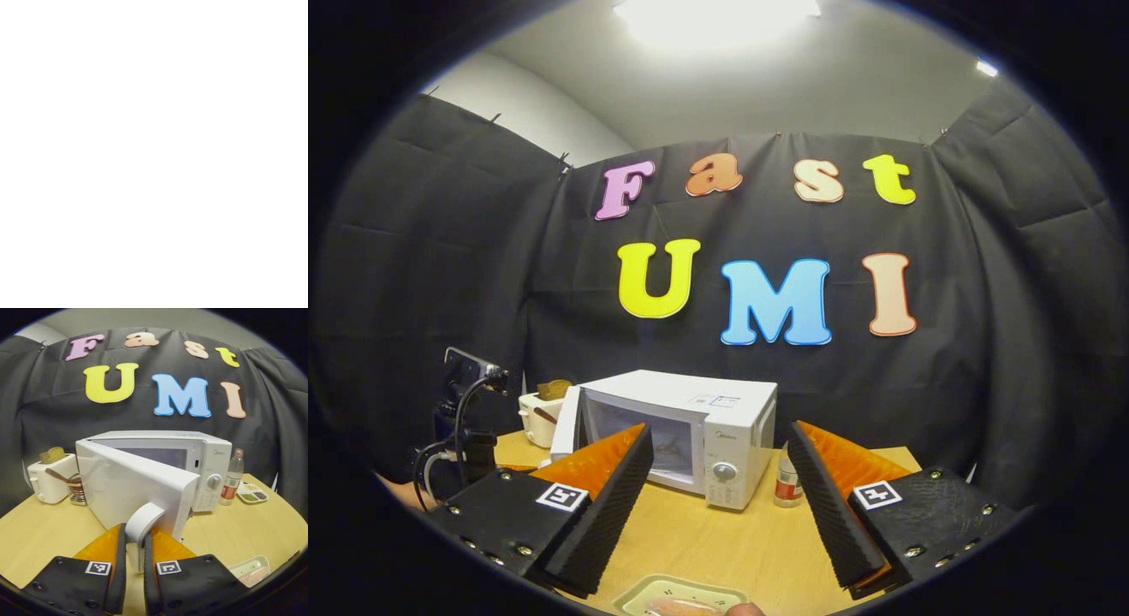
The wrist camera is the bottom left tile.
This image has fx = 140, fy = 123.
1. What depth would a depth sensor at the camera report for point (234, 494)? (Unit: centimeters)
46.9
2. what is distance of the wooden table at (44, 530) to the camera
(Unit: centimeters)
26.8
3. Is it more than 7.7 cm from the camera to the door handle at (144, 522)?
Yes
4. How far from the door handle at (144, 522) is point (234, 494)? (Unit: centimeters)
49.9
